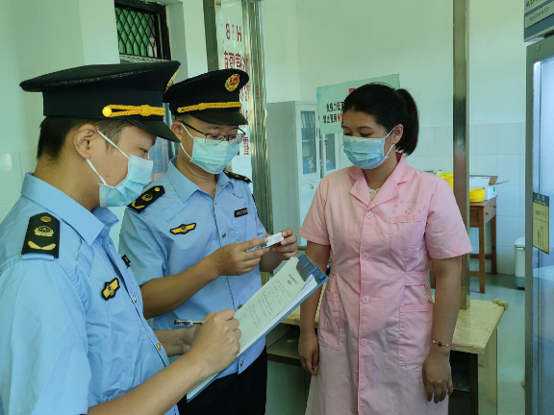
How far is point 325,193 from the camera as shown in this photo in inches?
65.3

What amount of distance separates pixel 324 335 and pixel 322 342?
26 mm

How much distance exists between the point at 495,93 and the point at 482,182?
1.05 metres

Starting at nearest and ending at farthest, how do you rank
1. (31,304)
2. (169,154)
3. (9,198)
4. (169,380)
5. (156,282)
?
(31,304)
(169,380)
(156,282)
(9,198)
(169,154)

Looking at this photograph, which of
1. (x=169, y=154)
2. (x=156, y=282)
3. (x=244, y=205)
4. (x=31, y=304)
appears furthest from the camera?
(x=169, y=154)

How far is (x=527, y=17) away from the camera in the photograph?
51.8 inches

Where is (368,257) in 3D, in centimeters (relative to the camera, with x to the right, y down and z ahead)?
(30, 17, 152)

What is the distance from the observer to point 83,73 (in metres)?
0.88

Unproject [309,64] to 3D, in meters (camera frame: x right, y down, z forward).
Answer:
(0.36, -1.59, 5.13)

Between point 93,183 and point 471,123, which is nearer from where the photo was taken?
point 93,183

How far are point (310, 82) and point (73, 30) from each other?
9.37 feet

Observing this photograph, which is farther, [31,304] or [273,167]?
[273,167]

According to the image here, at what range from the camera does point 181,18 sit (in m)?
4.22

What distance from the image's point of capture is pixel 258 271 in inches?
67.1

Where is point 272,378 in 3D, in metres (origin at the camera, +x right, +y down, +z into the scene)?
(-0.02, 0.85, 2.27)

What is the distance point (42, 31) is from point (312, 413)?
9.14ft

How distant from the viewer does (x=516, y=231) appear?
16.6ft

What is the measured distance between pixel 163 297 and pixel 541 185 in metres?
1.18

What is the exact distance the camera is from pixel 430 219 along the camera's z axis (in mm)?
1470

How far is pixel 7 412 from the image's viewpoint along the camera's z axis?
2.29ft

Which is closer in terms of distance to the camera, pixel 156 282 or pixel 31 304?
pixel 31 304

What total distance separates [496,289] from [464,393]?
3264mm

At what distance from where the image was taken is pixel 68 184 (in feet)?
2.89
